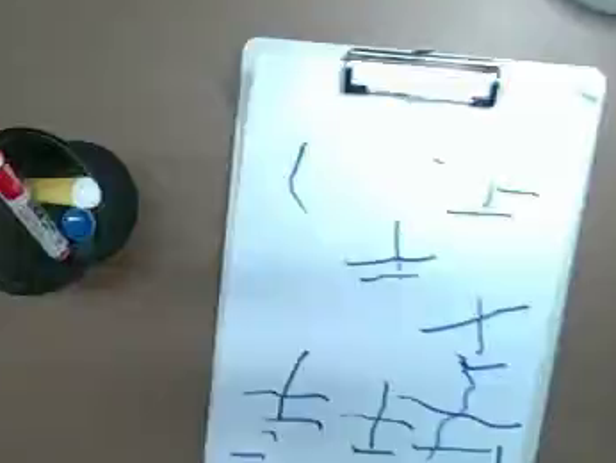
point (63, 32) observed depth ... 444 millimeters.
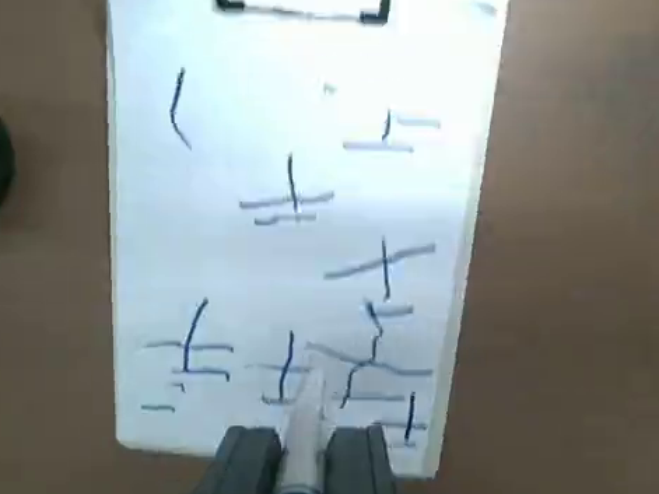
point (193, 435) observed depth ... 365 millimeters.
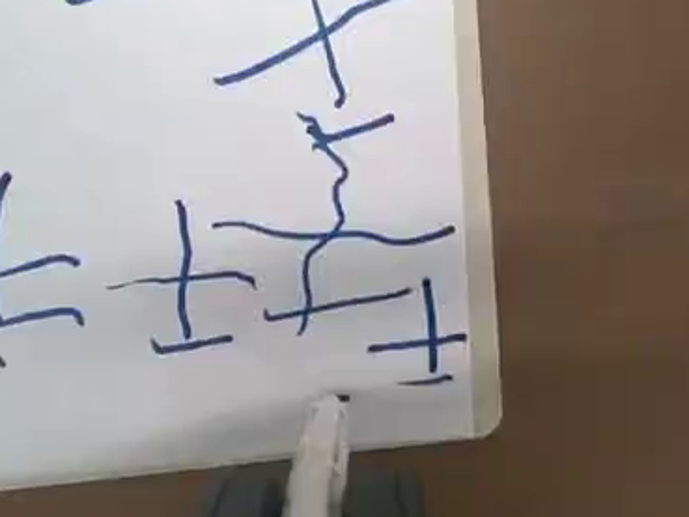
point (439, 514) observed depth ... 273 millimeters.
